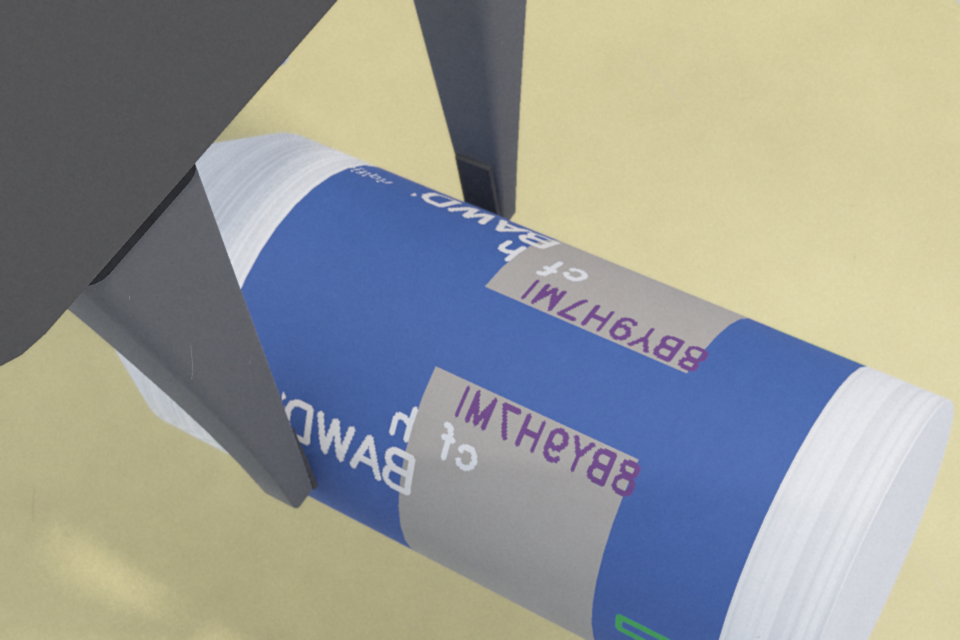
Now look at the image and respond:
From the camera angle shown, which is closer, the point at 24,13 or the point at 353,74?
the point at 24,13

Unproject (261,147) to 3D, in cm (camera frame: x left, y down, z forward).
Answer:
(4.2, -3.3, 30.6)

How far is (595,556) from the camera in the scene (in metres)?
0.259

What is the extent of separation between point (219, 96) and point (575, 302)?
91mm

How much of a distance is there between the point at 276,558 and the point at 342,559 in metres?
0.017

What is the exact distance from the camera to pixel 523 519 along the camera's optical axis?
0.264 metres

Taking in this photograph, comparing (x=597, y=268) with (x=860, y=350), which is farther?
(x=860, y=350)

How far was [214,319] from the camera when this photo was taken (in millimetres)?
230

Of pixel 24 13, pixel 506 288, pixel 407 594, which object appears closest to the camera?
pixel 24 13

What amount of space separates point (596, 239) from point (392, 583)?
108 millimetres

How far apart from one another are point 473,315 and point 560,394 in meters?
0.022

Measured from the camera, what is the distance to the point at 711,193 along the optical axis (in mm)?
435

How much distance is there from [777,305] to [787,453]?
0.179m

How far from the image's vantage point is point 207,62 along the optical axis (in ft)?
0.641

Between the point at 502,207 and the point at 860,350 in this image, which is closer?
the point at 502,207

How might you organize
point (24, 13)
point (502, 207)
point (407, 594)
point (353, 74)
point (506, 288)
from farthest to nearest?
point (353, 74) > point (407, 594) > point (502, 207) > point (506, 288) > point (24, 13)

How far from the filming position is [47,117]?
6.86 inches

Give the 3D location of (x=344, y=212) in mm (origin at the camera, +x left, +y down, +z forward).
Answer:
(25, -20, 290)

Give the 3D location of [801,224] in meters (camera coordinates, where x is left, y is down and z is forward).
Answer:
(-0.088, -0.026, 0.432)

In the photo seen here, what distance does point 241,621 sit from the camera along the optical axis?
39.4 centimetres

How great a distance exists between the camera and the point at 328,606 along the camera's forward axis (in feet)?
1.297

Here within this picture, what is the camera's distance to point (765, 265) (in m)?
0.428
